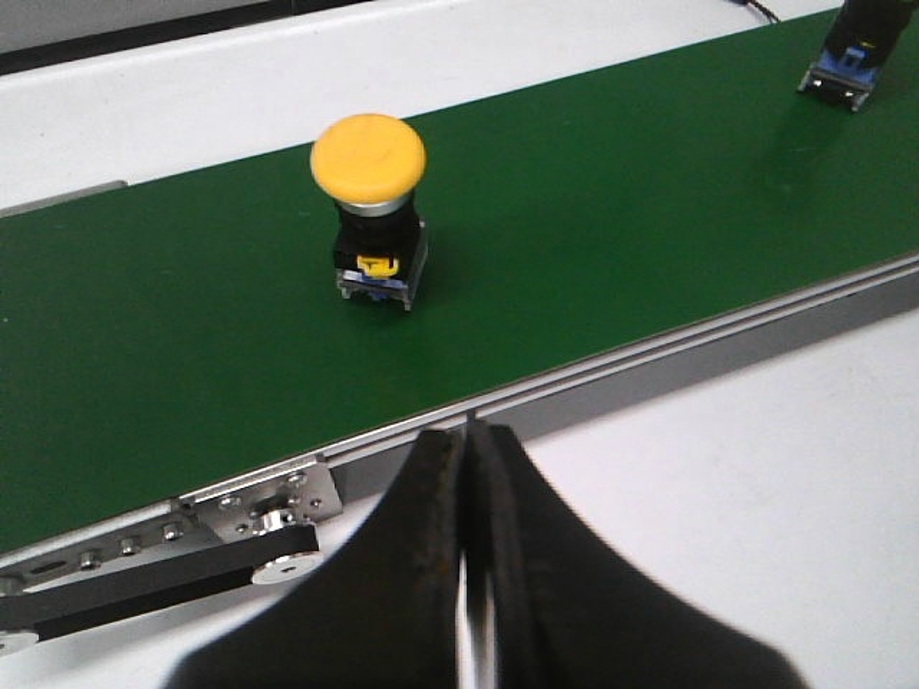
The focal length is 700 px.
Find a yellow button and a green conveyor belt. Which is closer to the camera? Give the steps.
Yellow button: at (368, 158), depth ≈ 22.4 cm
Green conveyor belt: at (613, 207), depth ≈ 32.0 cm
Depths: 22.4 < 32.0
Closer: yellow button
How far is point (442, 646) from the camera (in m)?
0.068
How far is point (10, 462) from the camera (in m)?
0.258
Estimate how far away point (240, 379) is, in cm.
27.6
